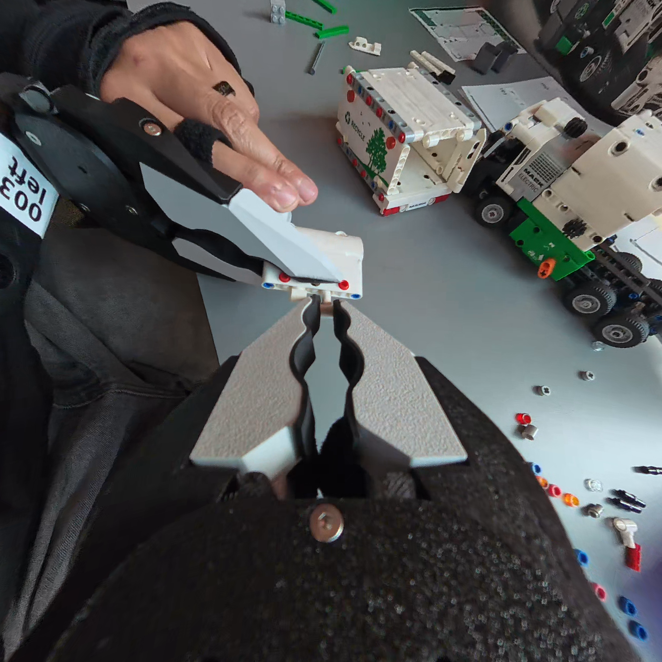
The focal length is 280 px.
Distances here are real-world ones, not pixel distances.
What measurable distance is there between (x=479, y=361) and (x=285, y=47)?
38.8 cm

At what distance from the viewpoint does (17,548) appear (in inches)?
8.04

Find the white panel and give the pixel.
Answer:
[322,250]

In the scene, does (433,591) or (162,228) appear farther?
(162,228)

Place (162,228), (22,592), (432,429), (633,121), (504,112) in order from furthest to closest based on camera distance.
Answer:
(504,112), (22,592), (633,121), (162,228), (432,429)

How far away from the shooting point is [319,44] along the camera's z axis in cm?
32.2

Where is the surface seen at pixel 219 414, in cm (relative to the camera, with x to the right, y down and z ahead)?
(-3.0, 2.2, 7.5)

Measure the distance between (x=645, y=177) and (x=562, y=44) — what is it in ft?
1.22

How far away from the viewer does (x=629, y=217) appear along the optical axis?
18.4cm

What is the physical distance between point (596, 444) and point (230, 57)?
14.19 inches

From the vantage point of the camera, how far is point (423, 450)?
0.07 m

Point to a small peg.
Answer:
(325, 304)

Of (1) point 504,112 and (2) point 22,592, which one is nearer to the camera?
(2) point 22,592

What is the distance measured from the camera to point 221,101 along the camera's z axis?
132 mm

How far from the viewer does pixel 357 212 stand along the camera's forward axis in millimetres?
244

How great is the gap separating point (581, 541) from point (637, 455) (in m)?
0.08

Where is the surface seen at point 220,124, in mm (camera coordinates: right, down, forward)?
(-53, -99, 132)

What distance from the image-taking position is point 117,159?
122 millimetres

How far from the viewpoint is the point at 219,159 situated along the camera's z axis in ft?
0.43
